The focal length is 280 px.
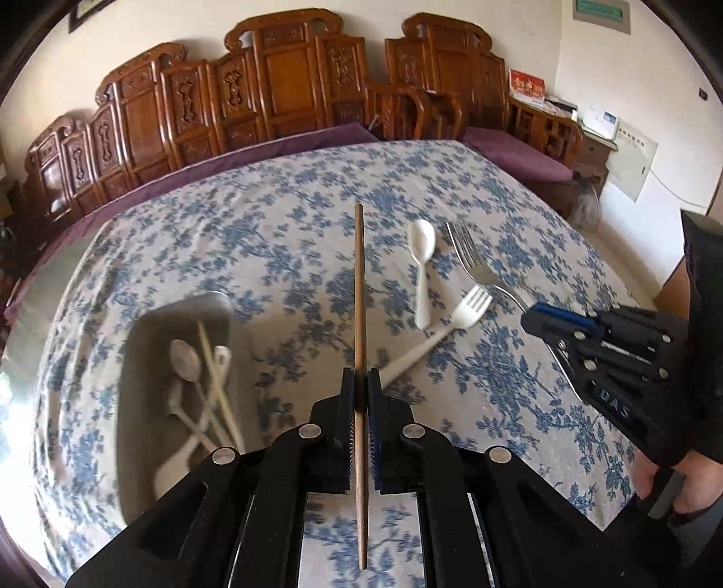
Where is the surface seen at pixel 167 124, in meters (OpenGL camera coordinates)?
(-0.863, 0.818, -0.804)

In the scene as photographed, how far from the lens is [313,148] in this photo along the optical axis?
0.881 meters

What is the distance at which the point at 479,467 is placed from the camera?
6.7cm

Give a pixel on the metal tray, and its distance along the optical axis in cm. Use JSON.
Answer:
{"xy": [181, 312], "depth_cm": 22.8}

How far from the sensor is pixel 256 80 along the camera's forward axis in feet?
2.707

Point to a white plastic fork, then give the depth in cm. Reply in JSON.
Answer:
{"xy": [457, 321], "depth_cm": 26.5}

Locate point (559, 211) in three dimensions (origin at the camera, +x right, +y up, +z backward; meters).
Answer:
(0.903, 0.439, -0.973)

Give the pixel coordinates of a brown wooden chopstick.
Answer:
(359, 290)

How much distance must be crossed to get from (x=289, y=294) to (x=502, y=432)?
25.0 cm

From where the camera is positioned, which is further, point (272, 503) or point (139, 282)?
point (139, 282)

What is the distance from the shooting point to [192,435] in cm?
19.0

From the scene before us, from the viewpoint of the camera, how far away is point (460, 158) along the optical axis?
546 mm

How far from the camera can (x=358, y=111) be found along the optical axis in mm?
1027

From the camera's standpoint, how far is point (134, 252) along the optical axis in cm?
36.9

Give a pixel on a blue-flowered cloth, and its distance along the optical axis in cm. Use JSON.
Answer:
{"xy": [271, 235], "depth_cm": 36.1}

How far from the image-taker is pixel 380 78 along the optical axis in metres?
0.971

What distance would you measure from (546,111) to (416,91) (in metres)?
0.900

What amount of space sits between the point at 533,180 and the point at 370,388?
1069 mm

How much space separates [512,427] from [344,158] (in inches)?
22.01

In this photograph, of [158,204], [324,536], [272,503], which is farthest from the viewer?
[158,204]

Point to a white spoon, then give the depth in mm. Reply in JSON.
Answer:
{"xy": [423, 267], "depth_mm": 307}

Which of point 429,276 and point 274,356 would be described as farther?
point 429,276
